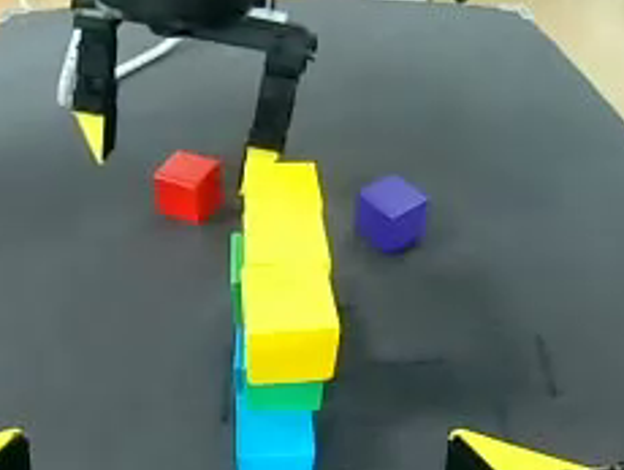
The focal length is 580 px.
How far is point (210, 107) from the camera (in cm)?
45.9
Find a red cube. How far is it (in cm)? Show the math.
Pixel: (191, 177)
Opposite edges: (188, 153), (188, 221)
Size in the image = 221 - 153 = 68 px
Real size ≈ 4.2 cm
Distance = focal length × real size / size in the image = 580 × 4.2 / 68 = 35.8 cm
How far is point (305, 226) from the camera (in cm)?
21.6
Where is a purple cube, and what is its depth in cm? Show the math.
Pixel: (389, 205)
Opposite edges: (392, 177), (392, 251)
Size in the image = 251 - 177 = 74 px
Real size ≈ 4.4 cm
Distance = focal length × real size / size in the image = 580 × 4.4 / 74 = 34.5 cm
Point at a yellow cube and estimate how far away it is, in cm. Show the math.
Pixel: (286, 300)
Opposite edges: (290, 267), (290, 381)
Size in the image = 381 - 267 = 114 px
Real size ≈ 3.9 cm
Distance = focal length × real size / size in the image = 580 × 3.9 / 114 = 19.8 cm
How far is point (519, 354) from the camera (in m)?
0.273
